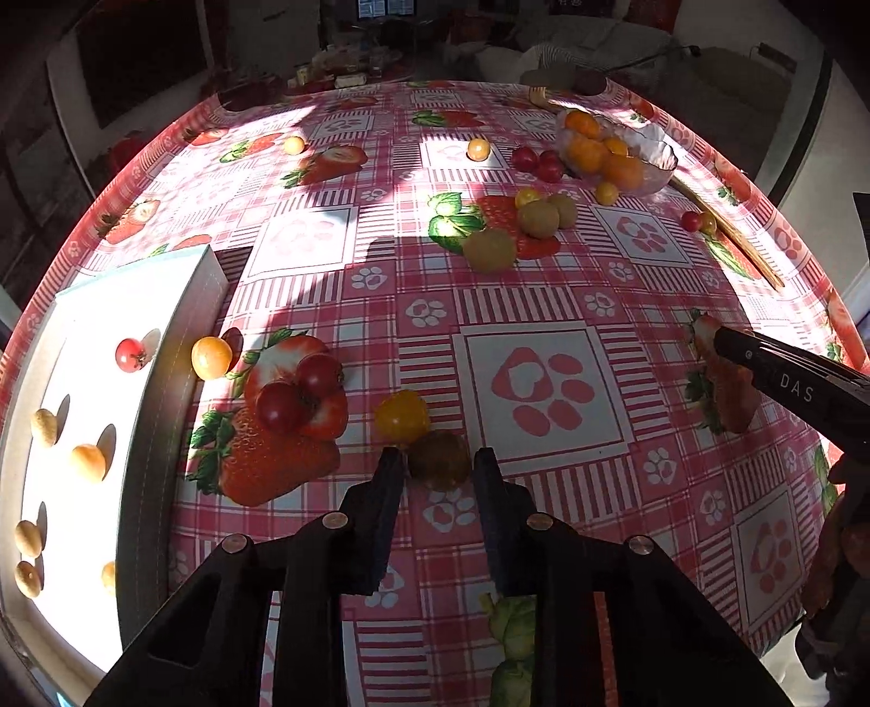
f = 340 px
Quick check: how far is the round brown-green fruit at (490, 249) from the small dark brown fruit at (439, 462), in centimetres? 10.8 cm
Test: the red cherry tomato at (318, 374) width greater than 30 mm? no
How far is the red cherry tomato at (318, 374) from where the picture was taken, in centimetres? 12.8 cm
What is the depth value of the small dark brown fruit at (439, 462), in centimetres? 11.4 cm
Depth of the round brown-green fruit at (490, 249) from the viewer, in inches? 6.4 in
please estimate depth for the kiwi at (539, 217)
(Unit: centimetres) 18.1 cm
